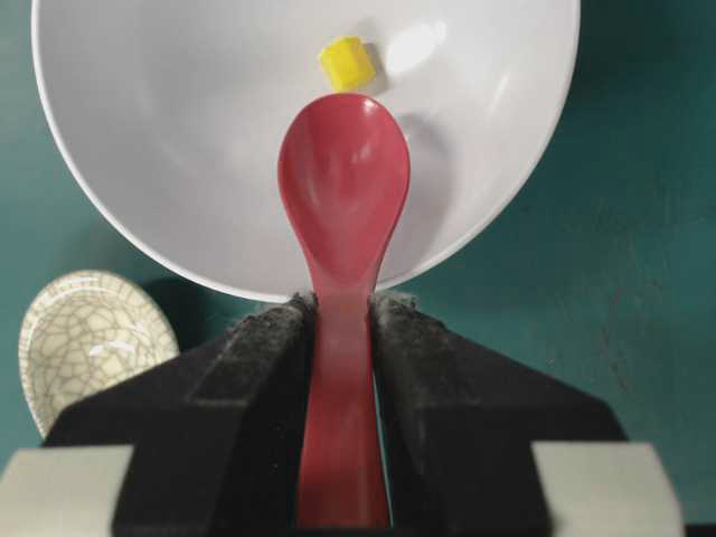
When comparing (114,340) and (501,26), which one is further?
(114,340)

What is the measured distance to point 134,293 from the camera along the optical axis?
0.263 m

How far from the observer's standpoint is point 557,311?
0.269 metres

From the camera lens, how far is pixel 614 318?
0.266 m

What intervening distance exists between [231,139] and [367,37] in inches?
2.36

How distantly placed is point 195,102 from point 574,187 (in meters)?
0.138

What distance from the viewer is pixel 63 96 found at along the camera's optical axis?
0.216 meters

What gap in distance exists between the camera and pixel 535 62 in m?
0.208

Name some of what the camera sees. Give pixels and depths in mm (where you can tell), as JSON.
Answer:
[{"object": "spoon", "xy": [344, 180]}, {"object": "block", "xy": [348, 63], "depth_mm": 245}, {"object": "bowl", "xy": [169, 134], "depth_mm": 246}]

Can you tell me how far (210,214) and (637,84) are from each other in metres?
0.154

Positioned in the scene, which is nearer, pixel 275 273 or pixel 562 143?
pixel 275 273

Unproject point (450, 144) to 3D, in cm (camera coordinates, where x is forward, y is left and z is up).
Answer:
(23.9, -3.2, 4.4)

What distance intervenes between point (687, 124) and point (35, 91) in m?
0.248

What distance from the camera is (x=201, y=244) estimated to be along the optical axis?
227mm

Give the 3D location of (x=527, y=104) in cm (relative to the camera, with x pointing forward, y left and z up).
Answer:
(20.7, -5.0, 5.0)

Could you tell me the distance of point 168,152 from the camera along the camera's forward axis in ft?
0.800

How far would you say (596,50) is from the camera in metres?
0.255

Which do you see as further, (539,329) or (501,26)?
(539,329)
